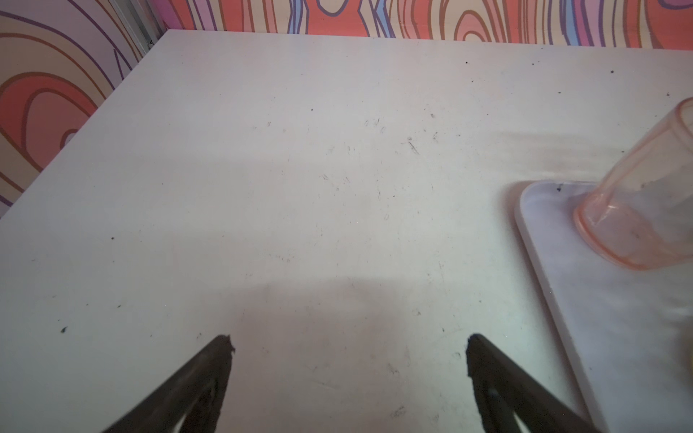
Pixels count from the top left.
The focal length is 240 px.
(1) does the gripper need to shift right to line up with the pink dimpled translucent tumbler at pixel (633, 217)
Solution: yes
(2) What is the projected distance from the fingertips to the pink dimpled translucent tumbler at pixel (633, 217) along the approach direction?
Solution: approximately 10 cm
